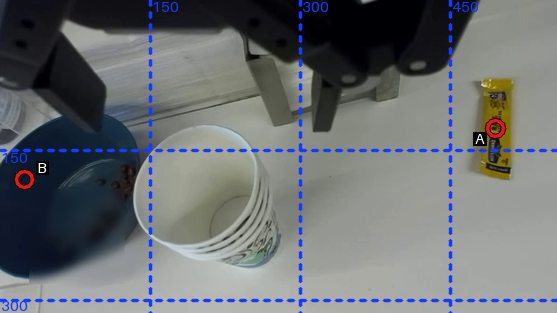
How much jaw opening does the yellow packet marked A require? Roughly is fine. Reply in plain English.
Something like 3 cm.

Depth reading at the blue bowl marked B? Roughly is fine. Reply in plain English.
The blue bowl marked B sits about 42 cm away.

